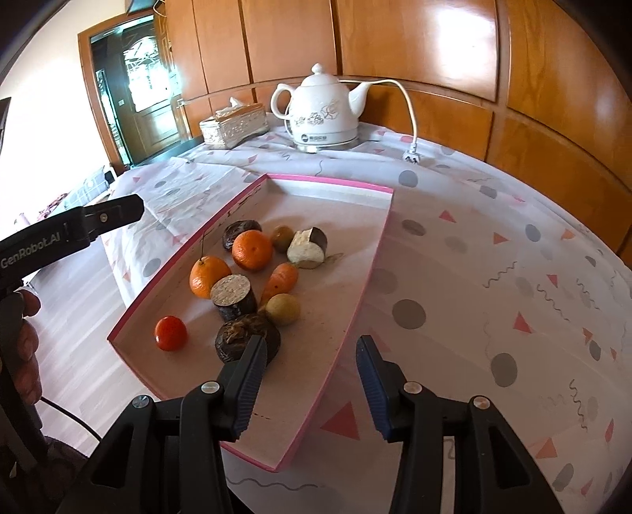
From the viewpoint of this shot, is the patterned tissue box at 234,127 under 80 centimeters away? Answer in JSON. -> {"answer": true}
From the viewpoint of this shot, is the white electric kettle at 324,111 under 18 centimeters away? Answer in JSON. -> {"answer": false}
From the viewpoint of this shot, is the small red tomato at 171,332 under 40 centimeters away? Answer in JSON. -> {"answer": true}
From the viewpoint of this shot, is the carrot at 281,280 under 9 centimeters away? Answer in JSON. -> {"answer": false}
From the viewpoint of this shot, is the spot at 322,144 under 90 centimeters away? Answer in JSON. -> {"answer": true}
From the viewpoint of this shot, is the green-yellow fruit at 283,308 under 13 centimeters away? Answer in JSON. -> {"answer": false}
